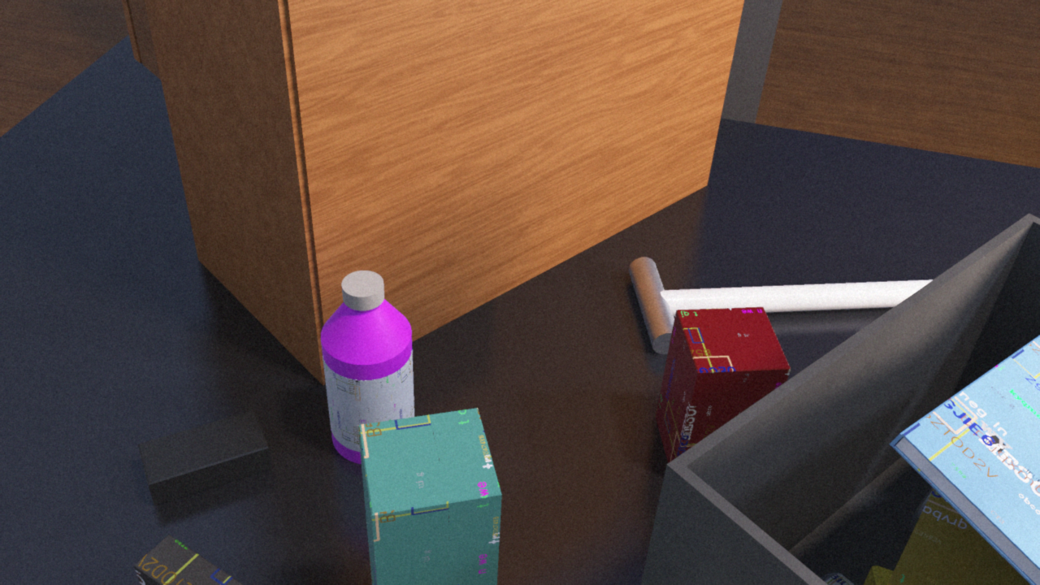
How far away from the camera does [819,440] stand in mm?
648

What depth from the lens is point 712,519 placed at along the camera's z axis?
0.507 metres

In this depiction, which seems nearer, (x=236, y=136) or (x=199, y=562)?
(x=199, y=562)

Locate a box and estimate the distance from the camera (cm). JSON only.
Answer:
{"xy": [715, 372], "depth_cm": 71.5}

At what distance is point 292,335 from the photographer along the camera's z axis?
86.4 cm

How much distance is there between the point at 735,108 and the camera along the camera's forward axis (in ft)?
7.297

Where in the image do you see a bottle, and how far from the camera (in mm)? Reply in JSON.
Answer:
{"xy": [366, 361], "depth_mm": 719}

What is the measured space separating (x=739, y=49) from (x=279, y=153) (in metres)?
1.609

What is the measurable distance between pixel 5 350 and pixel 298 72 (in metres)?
0.416

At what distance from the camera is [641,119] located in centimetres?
96.7

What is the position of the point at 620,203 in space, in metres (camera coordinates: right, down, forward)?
(0.103, -0.092, 1.019)

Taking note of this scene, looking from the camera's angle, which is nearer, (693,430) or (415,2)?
(415,2)

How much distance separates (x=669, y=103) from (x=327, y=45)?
0.423m

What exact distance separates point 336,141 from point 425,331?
0.797 ft

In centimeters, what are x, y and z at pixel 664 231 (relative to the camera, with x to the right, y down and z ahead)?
(15.3, -6.5, 105.1)

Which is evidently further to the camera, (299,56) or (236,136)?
(236,136)

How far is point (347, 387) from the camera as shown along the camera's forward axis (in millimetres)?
737

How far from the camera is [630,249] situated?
102.3cm

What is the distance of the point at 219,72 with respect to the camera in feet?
2.457
